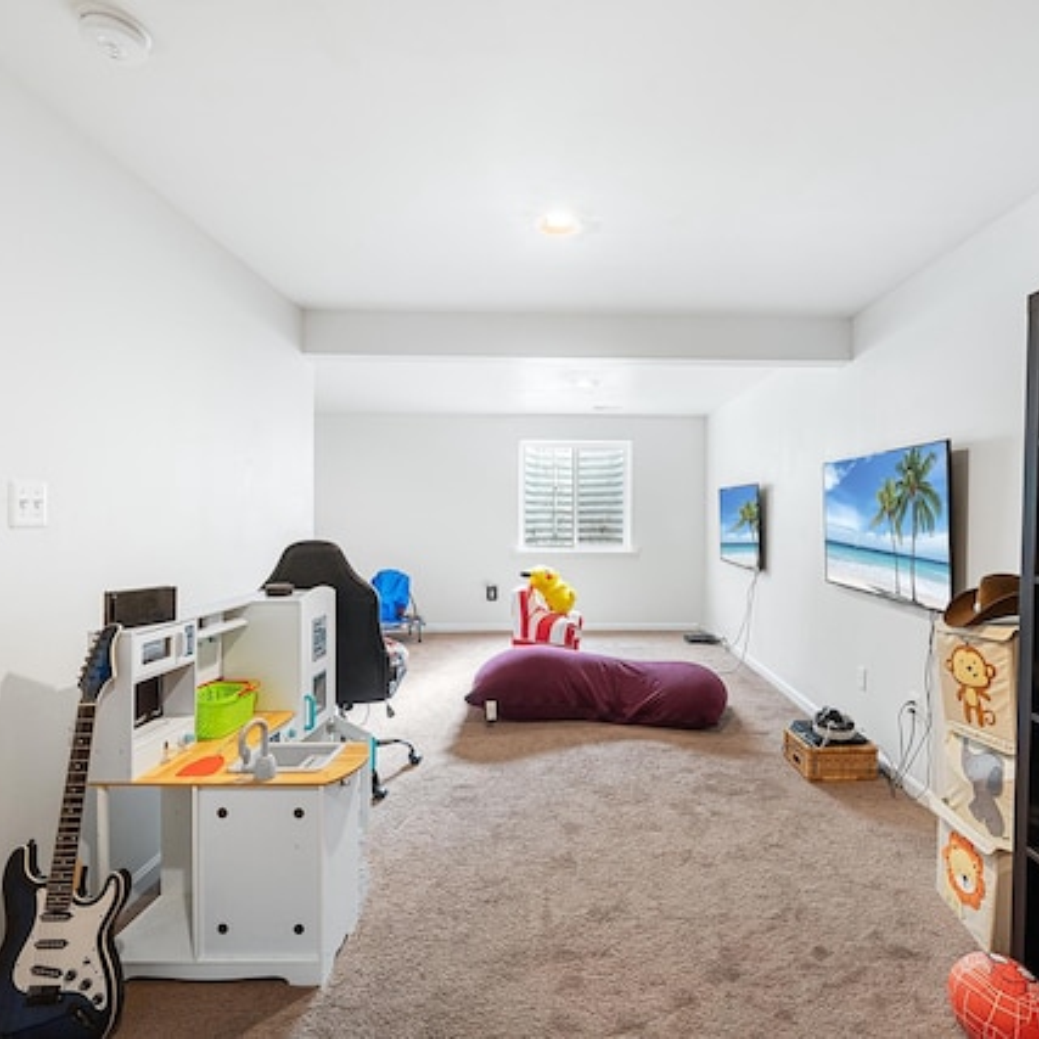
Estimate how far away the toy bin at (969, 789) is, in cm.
215.2
